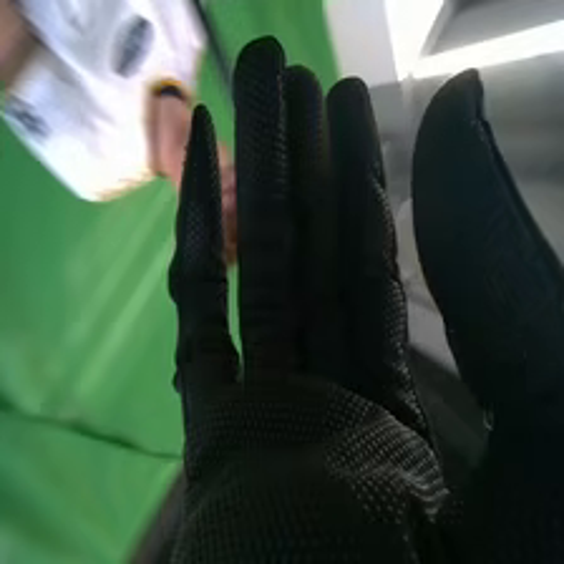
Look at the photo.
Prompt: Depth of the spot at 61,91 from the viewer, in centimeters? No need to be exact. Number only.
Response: 62

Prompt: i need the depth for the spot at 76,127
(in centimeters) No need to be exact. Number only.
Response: 65

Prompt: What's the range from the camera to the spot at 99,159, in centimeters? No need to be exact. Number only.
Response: 71

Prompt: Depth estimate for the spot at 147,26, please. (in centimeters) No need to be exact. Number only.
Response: 68

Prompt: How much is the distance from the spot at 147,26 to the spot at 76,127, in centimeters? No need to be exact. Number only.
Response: 21

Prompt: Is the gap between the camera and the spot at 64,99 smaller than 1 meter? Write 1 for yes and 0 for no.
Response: 1

